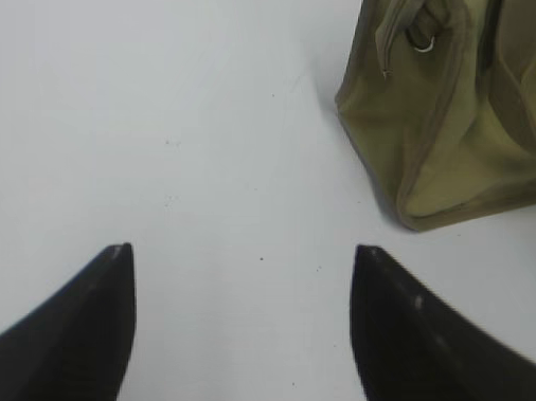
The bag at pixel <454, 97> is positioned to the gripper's right.
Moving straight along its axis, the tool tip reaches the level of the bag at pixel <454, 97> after 225 mm.
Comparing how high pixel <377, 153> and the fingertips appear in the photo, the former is higher.
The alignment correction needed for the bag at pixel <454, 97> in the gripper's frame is 140 mm to the right and 21 mm down.
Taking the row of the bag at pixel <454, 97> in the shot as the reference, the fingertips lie below it.
